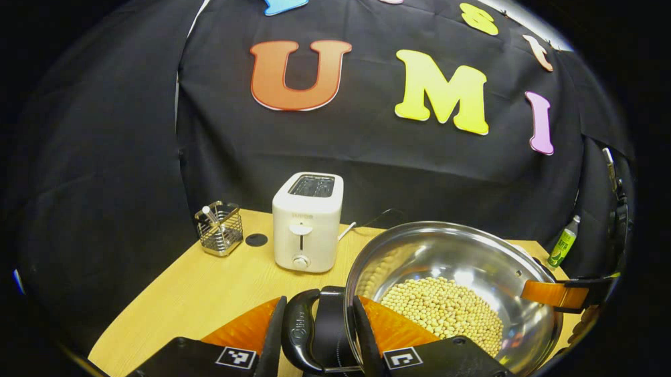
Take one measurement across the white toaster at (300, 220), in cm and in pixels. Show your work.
Real size ≈ 11.3 cm
Edge pixels: (273, 218), (338, 225)
Size in pixels = √((338 - 273)² + (225 - 218)²) = 65 px
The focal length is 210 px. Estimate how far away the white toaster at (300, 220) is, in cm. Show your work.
Distance from the camera = focal length · real size / size in pixels = 210 · 11.3 / 65 = 36.5 cm
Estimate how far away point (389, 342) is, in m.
0.077
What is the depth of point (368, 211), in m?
0.696
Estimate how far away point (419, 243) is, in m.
0.246
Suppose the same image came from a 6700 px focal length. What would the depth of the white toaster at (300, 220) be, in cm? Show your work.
Distance from the camera = focal length · real size / size in pixels = 6700 · 11.3 / 65 = 1164.8 cm
